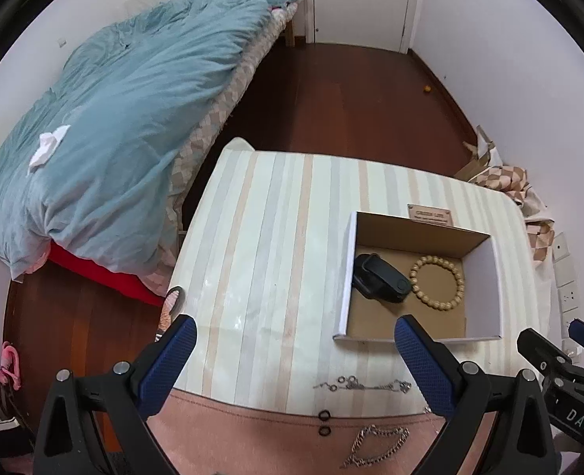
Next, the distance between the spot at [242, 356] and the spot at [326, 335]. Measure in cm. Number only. 9.6
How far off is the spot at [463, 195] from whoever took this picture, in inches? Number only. 12.6
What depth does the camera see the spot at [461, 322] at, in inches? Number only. 9.3
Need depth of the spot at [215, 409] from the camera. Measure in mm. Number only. 212
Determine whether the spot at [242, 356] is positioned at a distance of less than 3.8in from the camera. No.
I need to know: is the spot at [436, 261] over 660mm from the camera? No.
